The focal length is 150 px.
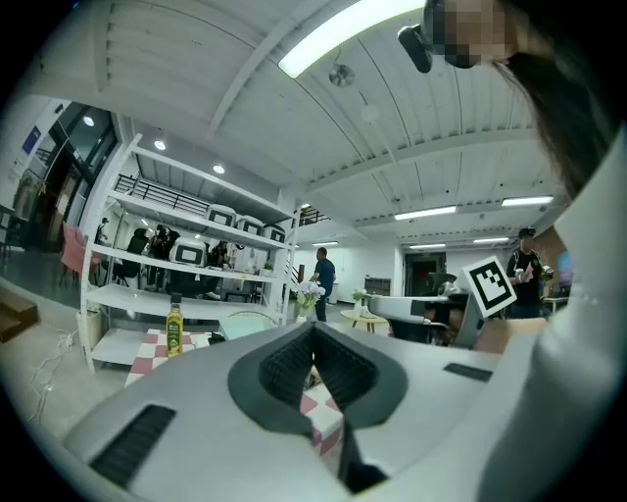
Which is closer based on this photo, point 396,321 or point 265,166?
point 396,321

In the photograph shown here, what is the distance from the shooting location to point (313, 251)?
222.91 inches

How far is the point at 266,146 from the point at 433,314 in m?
2.60

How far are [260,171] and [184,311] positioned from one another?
7.173ft

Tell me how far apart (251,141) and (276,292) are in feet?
7.46

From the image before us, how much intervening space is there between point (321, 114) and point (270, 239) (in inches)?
65.02

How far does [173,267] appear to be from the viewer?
2.982 feet

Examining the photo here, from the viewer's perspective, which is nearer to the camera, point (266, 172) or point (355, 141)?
point (355, 141)

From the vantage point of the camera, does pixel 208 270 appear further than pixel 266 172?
No

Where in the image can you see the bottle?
(173,328)

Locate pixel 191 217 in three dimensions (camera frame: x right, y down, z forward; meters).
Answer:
(-1.019, -0.286, 1.035)

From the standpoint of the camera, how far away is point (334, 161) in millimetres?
2147

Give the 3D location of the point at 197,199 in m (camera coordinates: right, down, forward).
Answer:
(-1.395, -0.627, 1.486)

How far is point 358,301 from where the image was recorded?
1.51m

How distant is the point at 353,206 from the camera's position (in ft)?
11.35

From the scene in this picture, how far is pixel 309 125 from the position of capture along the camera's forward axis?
1.55 m

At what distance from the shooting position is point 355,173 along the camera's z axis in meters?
2.12

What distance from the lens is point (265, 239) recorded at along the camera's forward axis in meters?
1.56
